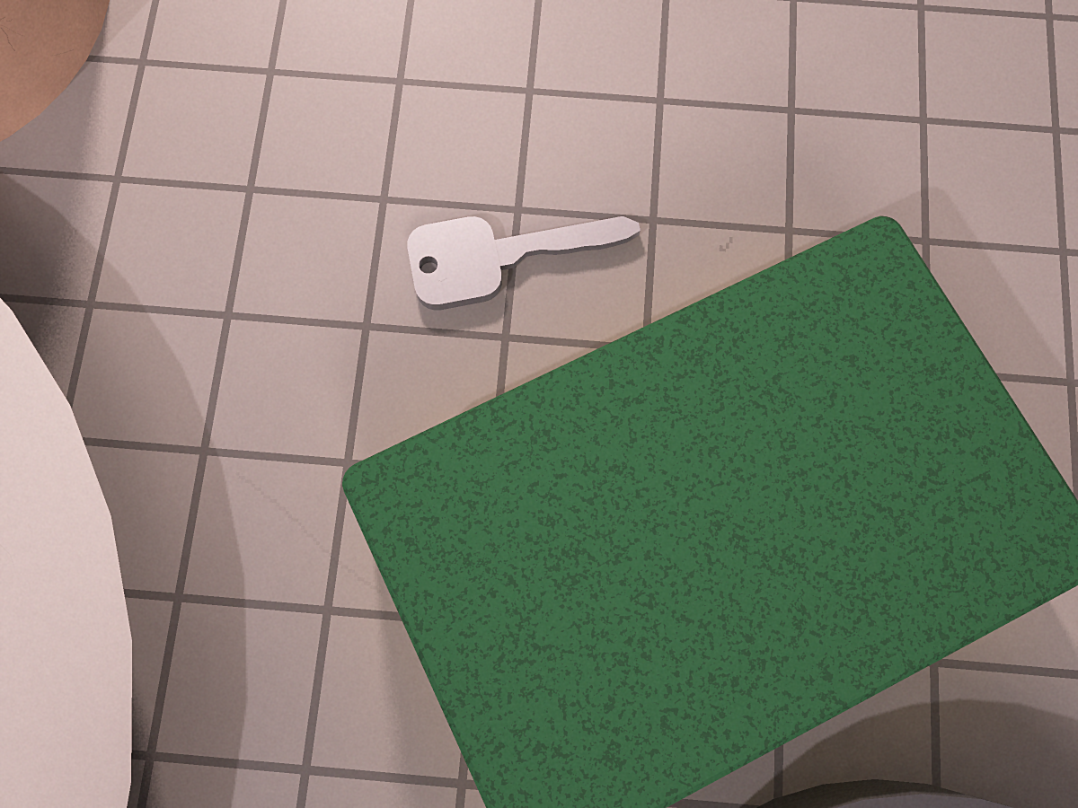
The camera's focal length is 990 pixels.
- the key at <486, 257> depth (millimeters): 211
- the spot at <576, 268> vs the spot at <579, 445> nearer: spot at <579, 445>
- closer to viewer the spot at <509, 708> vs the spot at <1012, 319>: spot at <509, 708>
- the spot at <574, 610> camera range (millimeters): 167
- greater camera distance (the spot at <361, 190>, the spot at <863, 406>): spot at <361, 190>
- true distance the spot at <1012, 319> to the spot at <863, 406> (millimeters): 59
